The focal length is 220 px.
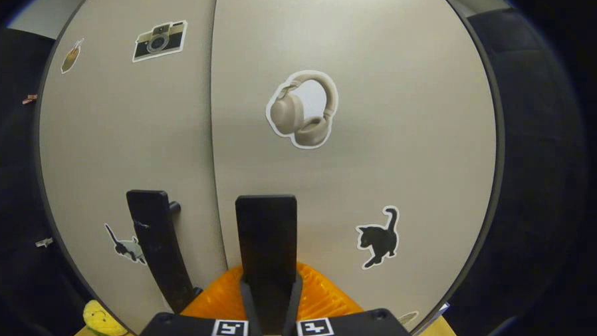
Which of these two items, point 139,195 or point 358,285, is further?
point 358,285

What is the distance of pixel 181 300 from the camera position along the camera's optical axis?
11.5cm

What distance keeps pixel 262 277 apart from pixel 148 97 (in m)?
0.161

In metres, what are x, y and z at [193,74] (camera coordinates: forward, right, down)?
(0.122, -0.071, -0.075)

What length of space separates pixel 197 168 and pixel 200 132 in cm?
2.8

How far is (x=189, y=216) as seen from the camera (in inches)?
5.38

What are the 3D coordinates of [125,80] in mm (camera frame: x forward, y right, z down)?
(117, -139, -83)

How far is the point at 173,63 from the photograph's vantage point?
120mm

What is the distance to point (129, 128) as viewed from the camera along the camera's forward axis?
124 millimetres

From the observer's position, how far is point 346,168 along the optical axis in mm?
133

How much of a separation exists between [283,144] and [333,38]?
3.58 inches

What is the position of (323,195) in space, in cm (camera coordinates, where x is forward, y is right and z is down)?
(13.5, 1.6, 2.0)

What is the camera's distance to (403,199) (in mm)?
140

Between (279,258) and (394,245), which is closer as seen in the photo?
(279,258)

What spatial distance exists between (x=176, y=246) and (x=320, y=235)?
96mm

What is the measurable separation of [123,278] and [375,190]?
27.2cm

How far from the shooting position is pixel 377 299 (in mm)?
156

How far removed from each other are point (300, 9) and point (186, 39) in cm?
9.0

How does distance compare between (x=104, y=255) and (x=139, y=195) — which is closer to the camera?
(x=139, y=195)

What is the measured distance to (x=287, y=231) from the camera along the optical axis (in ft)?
0.338

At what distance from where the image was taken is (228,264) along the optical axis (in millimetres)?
142
